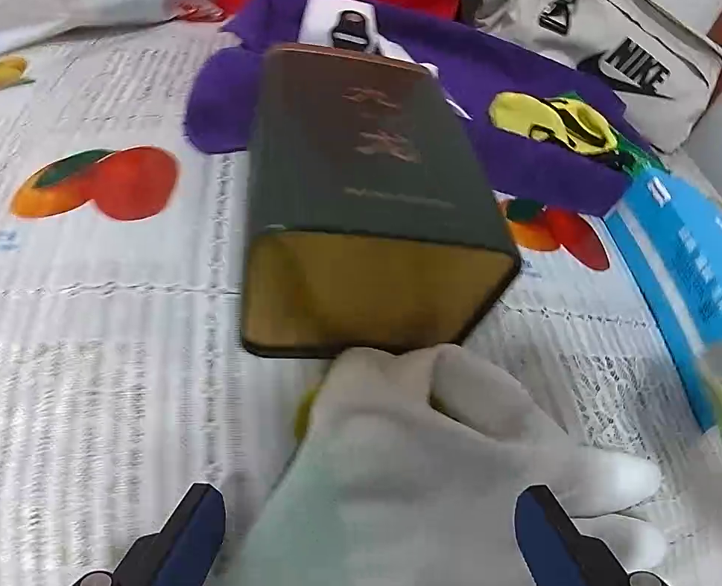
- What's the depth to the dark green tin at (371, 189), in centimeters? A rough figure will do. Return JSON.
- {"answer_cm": 12}
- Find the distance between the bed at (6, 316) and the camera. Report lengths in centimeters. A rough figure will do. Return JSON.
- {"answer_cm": 13}
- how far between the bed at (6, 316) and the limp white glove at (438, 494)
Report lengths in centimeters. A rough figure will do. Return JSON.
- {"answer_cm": 16}
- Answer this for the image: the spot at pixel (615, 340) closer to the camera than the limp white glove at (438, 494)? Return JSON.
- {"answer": false}
